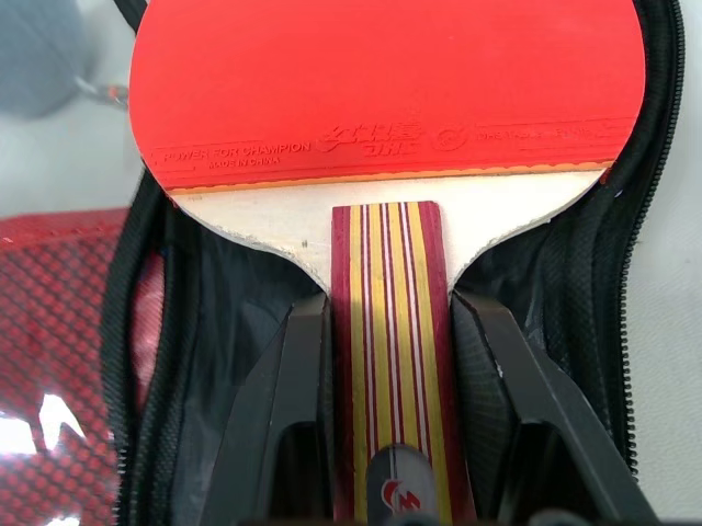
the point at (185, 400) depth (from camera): 114 millimeters
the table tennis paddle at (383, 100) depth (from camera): 110 millimeters
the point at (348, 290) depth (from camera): 91 millimeters
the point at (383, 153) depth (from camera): 109 millimeters
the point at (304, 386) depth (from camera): 64 millimeters
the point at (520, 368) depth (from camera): 65 millimeters
